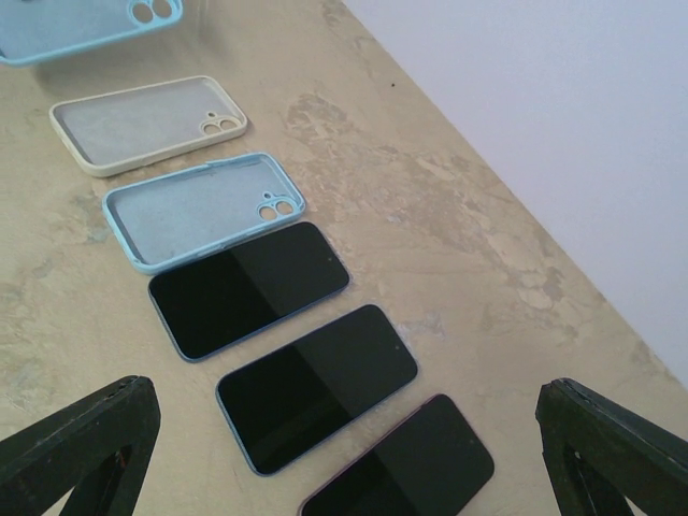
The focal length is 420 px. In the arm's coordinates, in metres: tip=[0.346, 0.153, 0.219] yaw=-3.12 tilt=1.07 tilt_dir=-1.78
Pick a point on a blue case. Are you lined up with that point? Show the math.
Blue case: at (41, 31)
Spot straight below the gripper: (220, 478)
Offset right in the picture ≈ -0.190 m
Offset up in the picture ≈ 0.291 m
Picture right, in the arm's axes = (cos(yaw), sin(yaw)) = (cos(-3.12), sin(-3.12)) = (-1.000, -0.022)
Picture up, in the arm's axes = (-sin(yaw), cos(yaw)) = (0.022, -1.000)
Move = offset right × picture right + offset up × picture up = -0.190 × (-1.000, -0.022) + 0.291 × (0.022, -1.000) = (0.196, -0.287) m
Goal = tip + move = (0.346, 0.153) + (0.196, -0.287) = (0.542, -0.134) m
Length of the move = √(0.196² + (-0.287)²) = 0.348 m
Lined up (within 0.02 m)? 0.348 ≥ 0.02, so no
